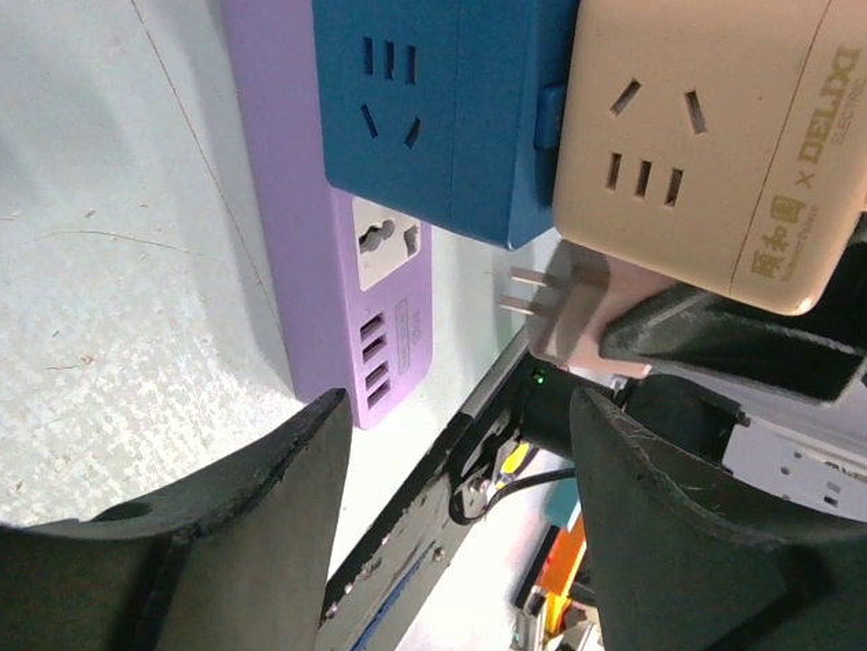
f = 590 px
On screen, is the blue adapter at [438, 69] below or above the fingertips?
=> Above
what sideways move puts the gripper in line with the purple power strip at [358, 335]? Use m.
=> 0.034 metres to the left
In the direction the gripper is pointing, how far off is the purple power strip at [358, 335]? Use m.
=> 0.040 metres
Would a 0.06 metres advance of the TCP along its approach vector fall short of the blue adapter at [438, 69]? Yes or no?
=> No
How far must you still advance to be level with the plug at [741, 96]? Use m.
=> 0.012 metres
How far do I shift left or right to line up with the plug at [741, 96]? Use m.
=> 0.049 metres to the right
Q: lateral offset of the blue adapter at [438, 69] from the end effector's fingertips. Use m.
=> 0.004 metres to the left
